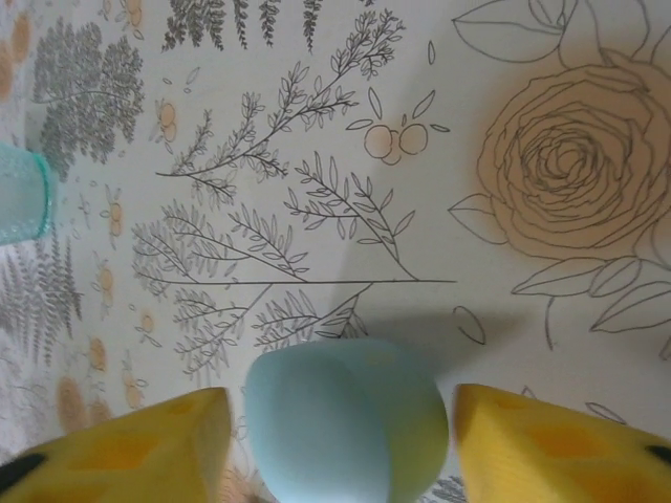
distance from fingertips to the pale blue pebble-shaped charging case at 350,419: 0.6 cm
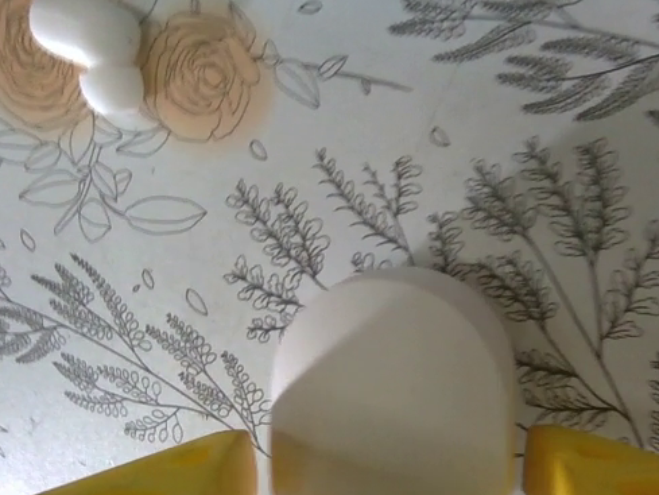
distance from fingertips to the earbuds: 9.7 cm
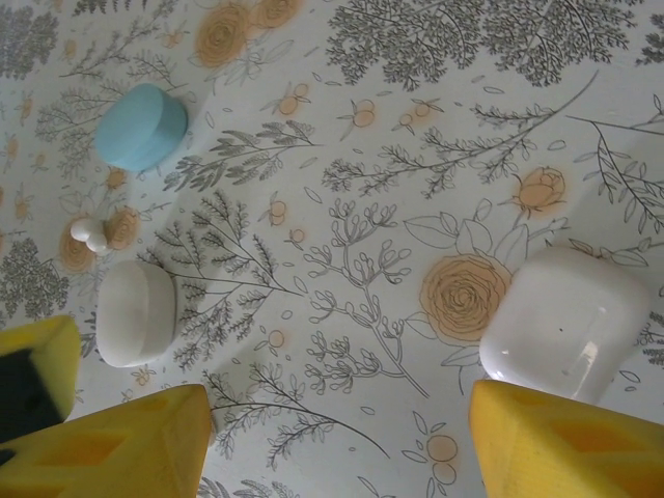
distance from fingertips to the glossy case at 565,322: 9.8 cm
